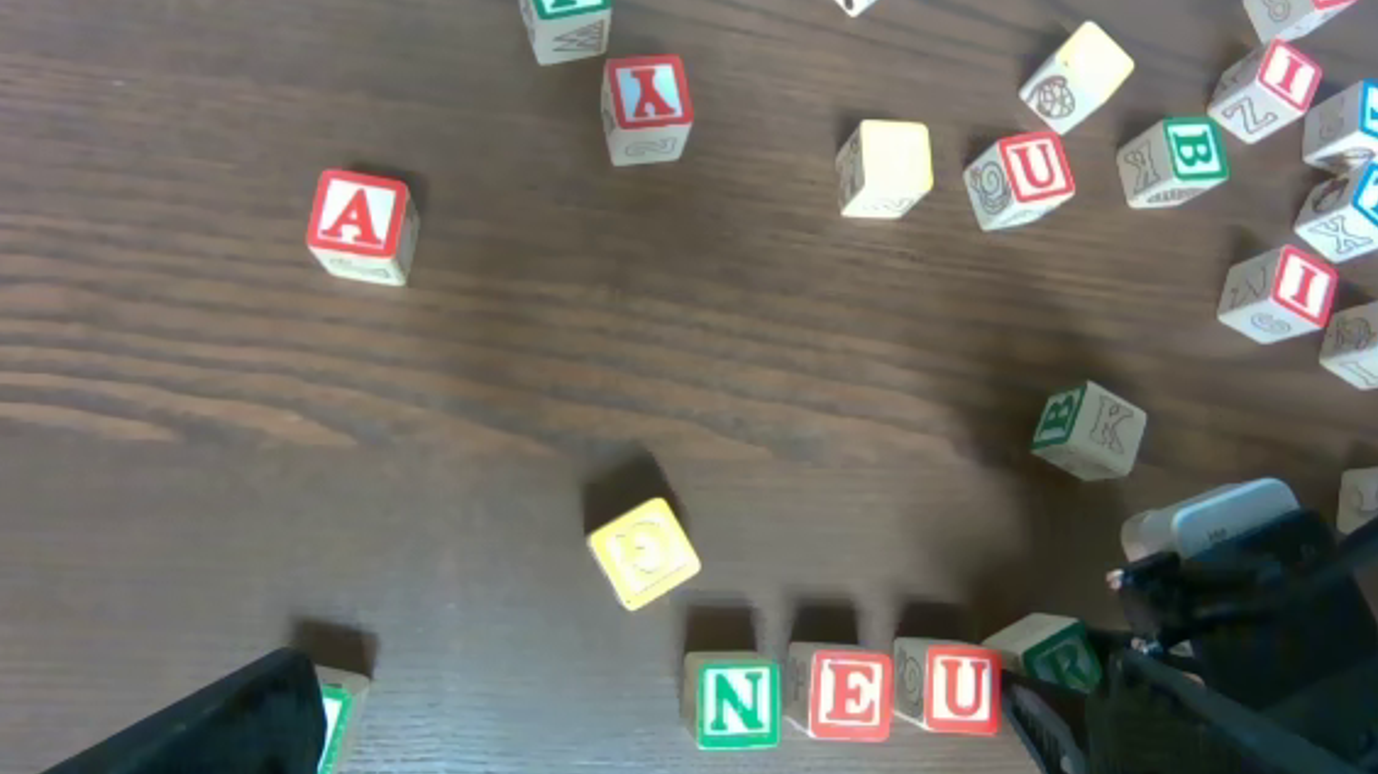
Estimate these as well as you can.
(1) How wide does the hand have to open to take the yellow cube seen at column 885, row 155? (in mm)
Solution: 38 millimetres.
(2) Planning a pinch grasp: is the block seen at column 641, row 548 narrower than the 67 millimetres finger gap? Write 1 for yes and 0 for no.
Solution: 1
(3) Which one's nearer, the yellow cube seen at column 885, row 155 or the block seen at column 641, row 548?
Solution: The block.
